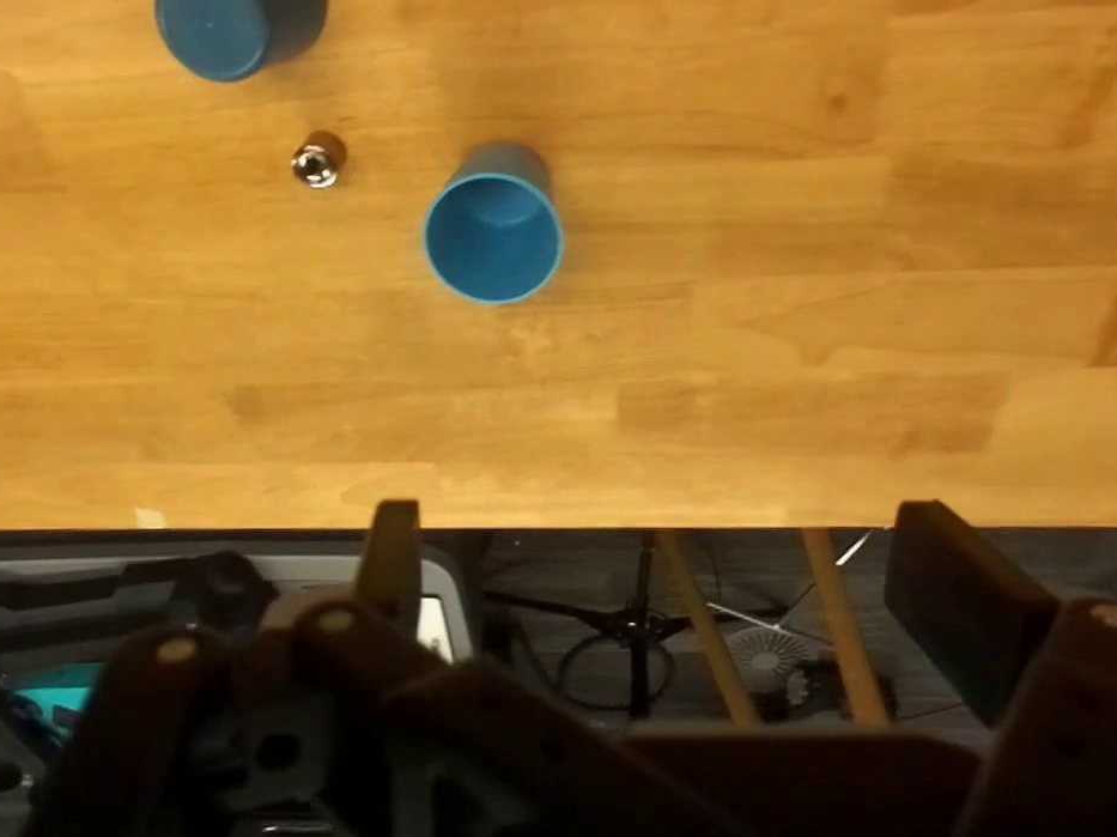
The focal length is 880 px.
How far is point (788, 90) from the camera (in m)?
0.505
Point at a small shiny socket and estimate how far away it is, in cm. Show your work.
Location: (317, 159)
Endpoints: (306, 185), (332, 134)
Apparent span = sqrt((332 - 306)^2 + (185 - 134)^2) = 57 px
Actual span: about 3.4 cm
Distance = focal length * actual span / apparent span = 880 * 3.4 / 57 = 52.5 cm
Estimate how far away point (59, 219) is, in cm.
58.8
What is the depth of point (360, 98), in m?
0.526
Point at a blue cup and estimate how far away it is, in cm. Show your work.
Location: (493, 237)
Endpoints: (424, 243), (554, 209)
Apparent span = sqrt((554 - 424)^2 + (243 - 209)^2) = 134 px
Actual span: about 8.1 cm
Distance = focal length * actual span / apparent span = 880 * 8.1 / 134 = 53.2 cm
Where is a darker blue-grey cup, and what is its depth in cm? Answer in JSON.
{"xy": [228, 37], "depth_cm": 43.1}
